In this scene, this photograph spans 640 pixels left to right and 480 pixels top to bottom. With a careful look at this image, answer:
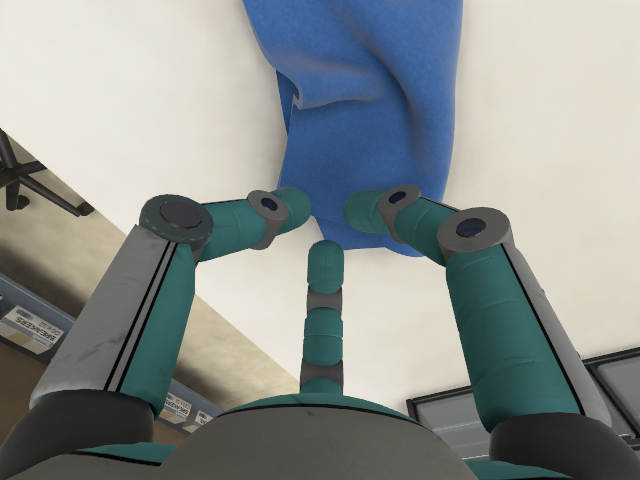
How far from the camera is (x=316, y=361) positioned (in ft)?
0.49

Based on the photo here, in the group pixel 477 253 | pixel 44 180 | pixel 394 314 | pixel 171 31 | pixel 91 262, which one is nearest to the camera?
pixel 477 253

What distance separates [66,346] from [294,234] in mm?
170

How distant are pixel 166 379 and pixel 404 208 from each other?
10.0cm

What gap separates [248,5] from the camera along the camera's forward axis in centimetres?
13.3

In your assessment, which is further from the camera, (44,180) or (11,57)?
(44,180)

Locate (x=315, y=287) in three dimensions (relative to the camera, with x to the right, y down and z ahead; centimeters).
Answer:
(-0.3, 2.7, 16.6)

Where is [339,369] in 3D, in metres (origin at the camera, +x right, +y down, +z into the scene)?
(0.010, 0.065, 0.148)

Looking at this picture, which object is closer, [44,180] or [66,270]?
[44,180]

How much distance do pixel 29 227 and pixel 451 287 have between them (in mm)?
1781

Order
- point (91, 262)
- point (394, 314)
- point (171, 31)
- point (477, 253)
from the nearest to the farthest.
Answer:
point (477, 253)
point (171, 31)
point (394, 314)
point (91, 262)

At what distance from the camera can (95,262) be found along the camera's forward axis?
140.3cm

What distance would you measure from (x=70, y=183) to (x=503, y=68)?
0.917ft

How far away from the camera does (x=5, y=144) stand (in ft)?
3.19

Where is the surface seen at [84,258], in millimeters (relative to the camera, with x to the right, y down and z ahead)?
(-1113, 87, 1390)

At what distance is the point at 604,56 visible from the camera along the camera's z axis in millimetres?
152

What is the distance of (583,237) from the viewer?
0.22 metres

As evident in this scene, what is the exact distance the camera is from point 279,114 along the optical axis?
173 millimetres

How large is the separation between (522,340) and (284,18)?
6.23 inches

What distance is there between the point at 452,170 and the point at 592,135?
0.08m

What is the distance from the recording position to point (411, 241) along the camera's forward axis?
11.7 centimetres

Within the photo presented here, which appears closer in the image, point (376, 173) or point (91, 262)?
point (376, 173)

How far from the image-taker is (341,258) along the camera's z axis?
0.17 metres
